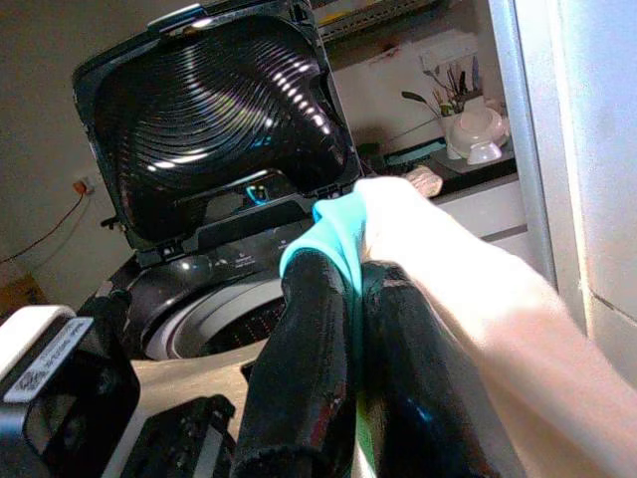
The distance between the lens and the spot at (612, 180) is 239 mm.
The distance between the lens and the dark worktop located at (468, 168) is 951 mm.
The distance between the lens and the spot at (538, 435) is 87 mm.
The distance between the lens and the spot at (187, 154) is 742 mm.
